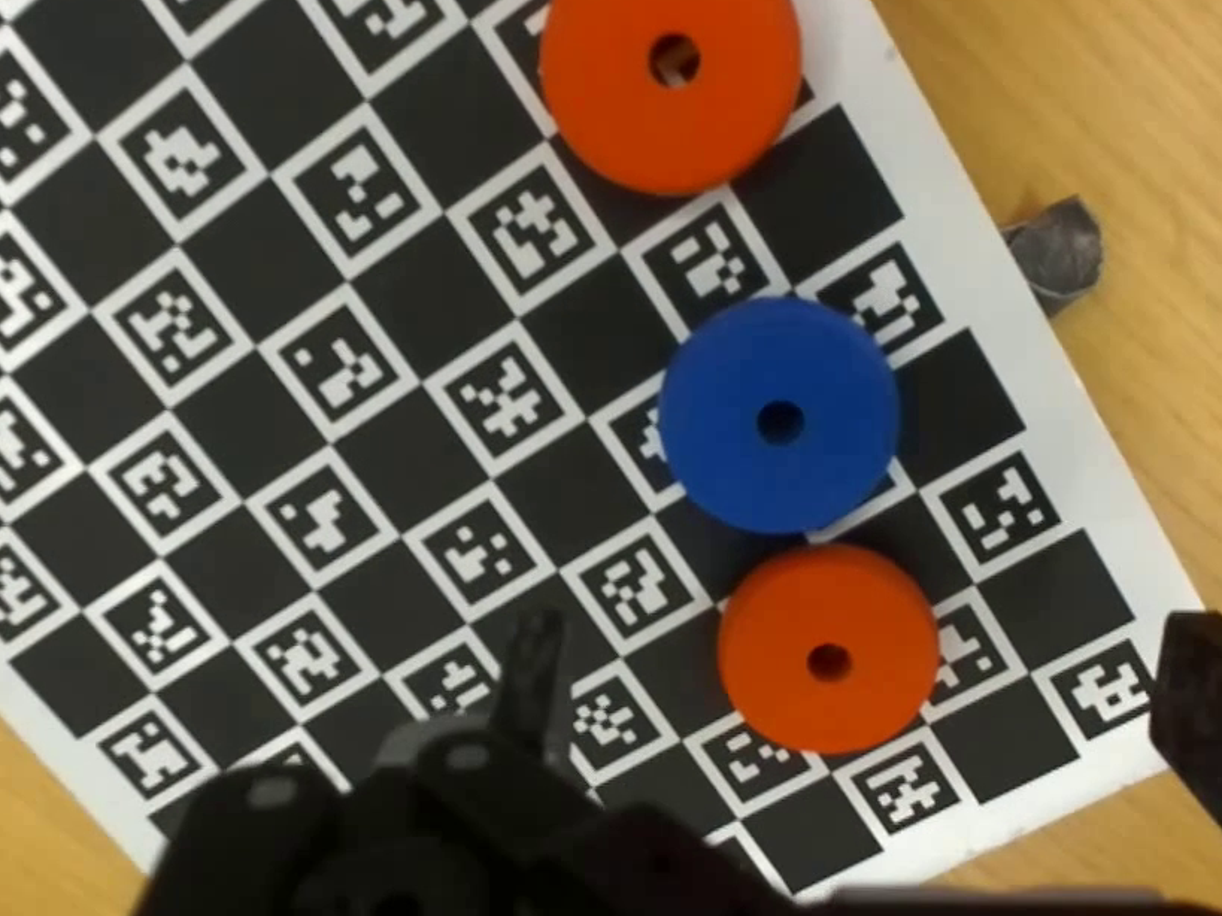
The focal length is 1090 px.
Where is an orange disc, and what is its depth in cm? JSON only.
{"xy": [828, 627], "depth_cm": 18.0}
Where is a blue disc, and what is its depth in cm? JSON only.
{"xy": [781, 379], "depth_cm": 16.8}
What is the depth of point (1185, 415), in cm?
19.7
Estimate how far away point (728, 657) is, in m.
0.18
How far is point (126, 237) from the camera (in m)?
0.18
